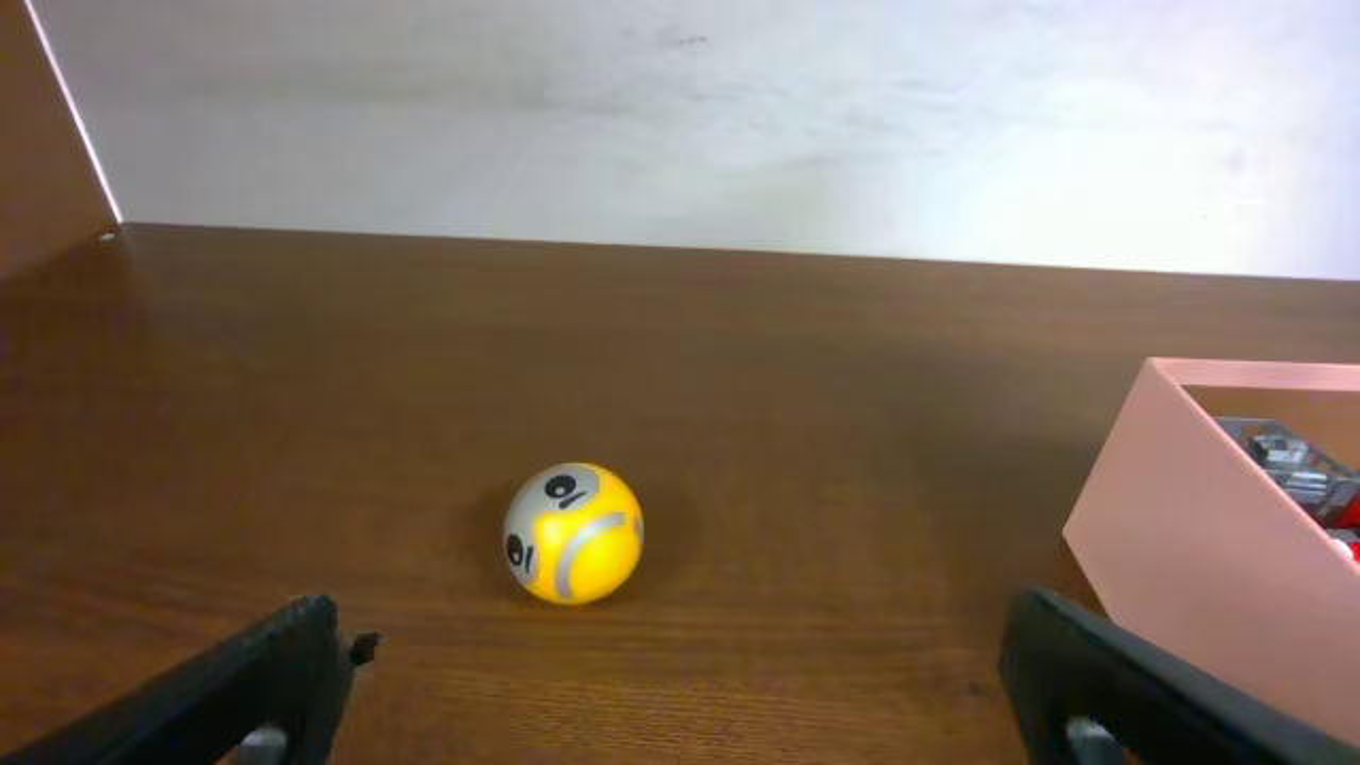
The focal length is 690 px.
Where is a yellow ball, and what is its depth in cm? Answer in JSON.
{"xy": [574, 519], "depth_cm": 26.8}
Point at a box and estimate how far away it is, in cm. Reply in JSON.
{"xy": [1220, 574], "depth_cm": 23.7}
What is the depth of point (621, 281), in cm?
56.2
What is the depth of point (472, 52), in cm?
54.8
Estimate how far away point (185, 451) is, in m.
0.37
